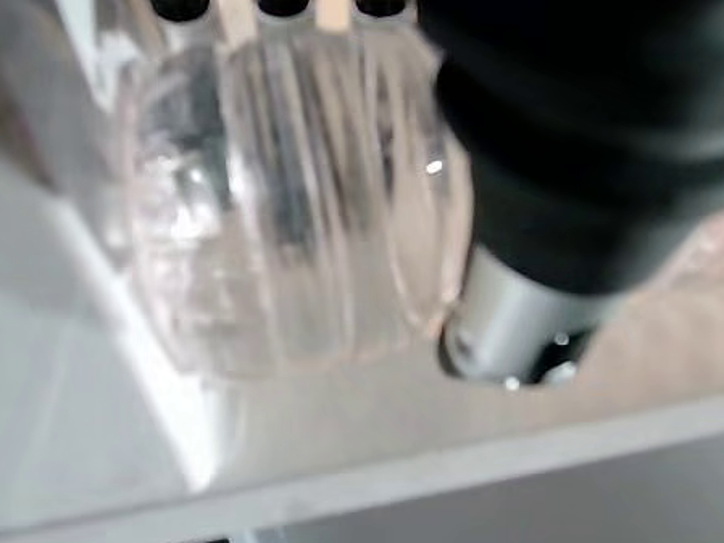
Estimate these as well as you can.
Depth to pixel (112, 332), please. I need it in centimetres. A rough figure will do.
8 centimetres
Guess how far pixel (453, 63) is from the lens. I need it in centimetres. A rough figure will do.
6 centimetres
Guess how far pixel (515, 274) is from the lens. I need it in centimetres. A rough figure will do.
7 centimetres
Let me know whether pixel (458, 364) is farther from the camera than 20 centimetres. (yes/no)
No
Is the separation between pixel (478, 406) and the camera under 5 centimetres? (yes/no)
No
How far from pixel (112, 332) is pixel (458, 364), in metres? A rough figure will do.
0.06 metres
